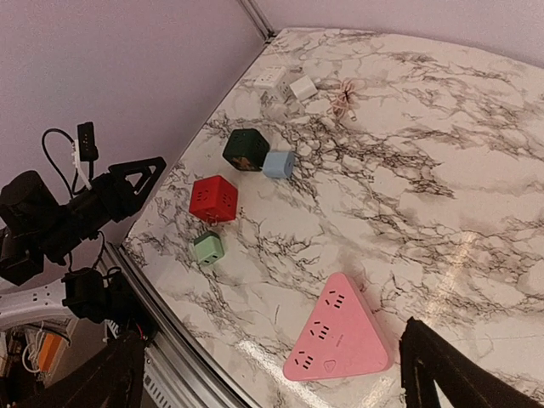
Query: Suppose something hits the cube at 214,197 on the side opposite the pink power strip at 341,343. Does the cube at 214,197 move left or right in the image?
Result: right
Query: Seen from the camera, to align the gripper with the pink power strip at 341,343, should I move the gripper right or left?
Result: right
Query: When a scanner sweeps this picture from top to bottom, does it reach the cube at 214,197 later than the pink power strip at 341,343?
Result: no
